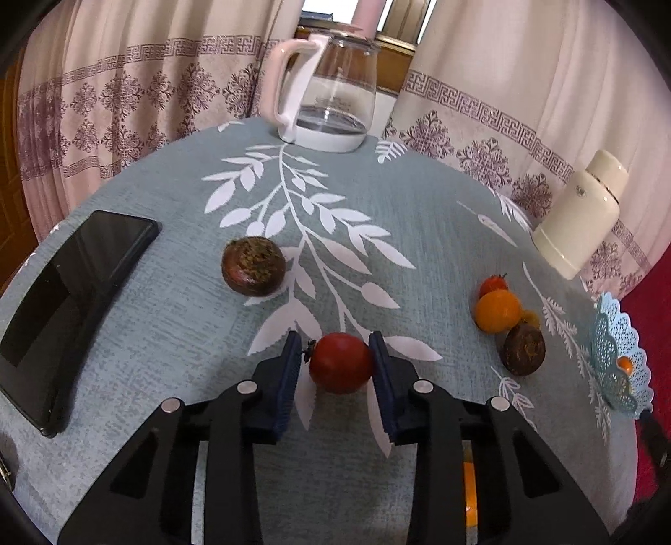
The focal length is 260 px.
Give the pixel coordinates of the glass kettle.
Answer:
(331, 90)

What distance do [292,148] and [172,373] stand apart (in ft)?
1.028

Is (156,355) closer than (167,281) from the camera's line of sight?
Yes

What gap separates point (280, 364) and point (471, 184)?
49.3 centimetres

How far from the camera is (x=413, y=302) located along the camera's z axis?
182 mm

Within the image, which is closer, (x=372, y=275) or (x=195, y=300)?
(x=195, y=300)

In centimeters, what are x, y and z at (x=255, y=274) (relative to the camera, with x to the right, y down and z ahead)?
(-4.4, 0.0, 14.2)

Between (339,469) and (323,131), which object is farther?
(323,131)

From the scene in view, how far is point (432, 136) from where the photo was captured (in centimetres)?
48.4

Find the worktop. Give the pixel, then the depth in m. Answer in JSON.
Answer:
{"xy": [176, 319], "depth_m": 0.122}

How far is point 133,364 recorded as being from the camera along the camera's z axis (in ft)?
0.313

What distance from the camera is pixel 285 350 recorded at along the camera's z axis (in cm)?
10.0

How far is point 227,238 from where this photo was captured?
6.88 inches

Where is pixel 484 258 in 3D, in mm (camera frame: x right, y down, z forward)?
(170, -19, 255)

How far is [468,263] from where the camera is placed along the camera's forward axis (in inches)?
9.36

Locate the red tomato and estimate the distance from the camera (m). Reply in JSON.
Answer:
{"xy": [341, 363], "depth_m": 0.104}

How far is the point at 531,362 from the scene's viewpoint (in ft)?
0.480

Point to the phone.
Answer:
(71, 302)

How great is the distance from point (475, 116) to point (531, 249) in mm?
319

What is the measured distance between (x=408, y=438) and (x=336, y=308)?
0.337 ft

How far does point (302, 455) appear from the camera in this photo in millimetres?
95
